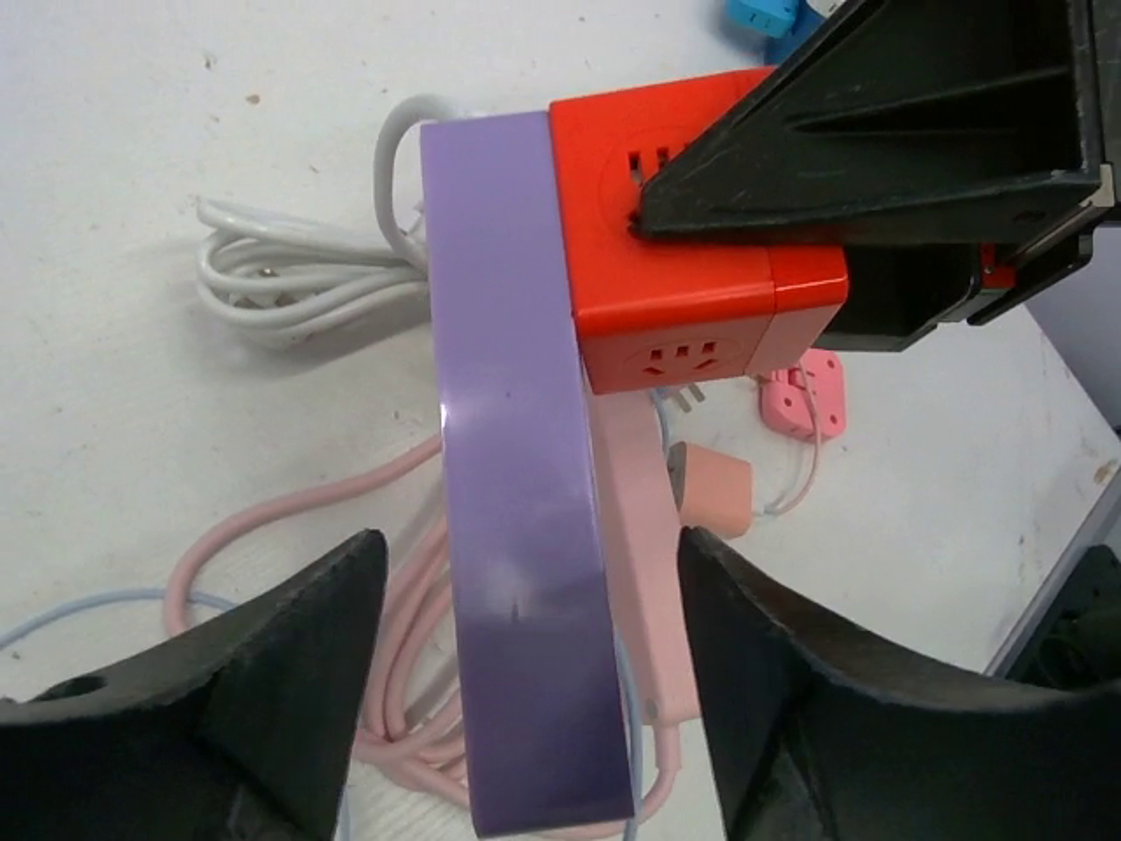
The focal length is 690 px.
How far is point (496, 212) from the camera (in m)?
0.148
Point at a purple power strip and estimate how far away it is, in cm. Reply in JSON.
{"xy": [538, 678], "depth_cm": 12.7}
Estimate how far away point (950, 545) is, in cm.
45.2
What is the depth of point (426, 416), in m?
0.324
